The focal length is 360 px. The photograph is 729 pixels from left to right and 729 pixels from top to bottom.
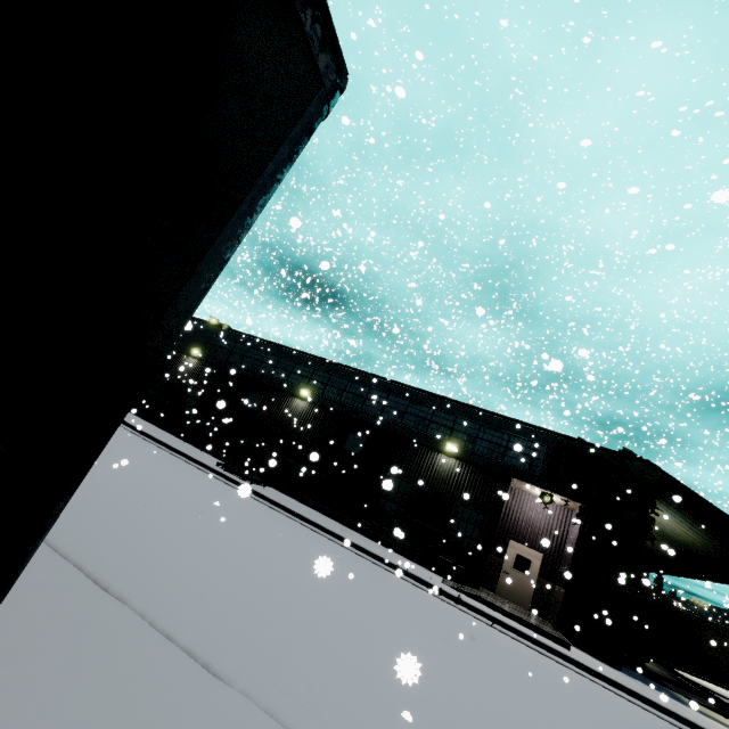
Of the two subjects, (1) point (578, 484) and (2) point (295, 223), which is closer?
(2) point (295, 223)

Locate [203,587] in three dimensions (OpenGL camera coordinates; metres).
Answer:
(-2.26, -3.13, -5.12)

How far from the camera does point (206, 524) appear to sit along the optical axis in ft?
27.1

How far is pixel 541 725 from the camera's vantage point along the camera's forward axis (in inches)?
231

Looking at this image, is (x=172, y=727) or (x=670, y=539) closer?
(x=172, y=727)

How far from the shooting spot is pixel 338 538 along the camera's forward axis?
556 inches

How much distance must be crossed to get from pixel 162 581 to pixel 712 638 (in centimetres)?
2716

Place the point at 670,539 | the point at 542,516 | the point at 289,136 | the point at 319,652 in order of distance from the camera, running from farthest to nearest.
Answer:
the point at 670,539
the point at 542,516
the point at 319,652
the point at 289,136

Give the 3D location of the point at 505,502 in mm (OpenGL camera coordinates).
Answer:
(7067, -6953, -18312)

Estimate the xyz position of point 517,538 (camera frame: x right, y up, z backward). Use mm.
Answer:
(7369, -8355, -17531)

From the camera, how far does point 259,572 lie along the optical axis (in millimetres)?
6781

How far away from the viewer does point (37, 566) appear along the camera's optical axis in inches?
131

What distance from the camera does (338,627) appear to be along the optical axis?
19.6ft

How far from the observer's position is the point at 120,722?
2191 mm

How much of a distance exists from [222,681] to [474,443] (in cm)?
1661

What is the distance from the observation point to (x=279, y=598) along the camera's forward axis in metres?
6.01

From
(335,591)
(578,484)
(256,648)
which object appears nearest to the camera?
(256,648)

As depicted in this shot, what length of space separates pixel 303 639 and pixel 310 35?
6.24 meters

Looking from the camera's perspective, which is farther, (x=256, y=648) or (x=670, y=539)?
(x=670, y=539)

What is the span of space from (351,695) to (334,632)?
62.6 inches

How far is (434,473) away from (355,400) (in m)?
5.94

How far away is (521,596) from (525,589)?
1.20 feet

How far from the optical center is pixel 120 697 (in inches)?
93.2
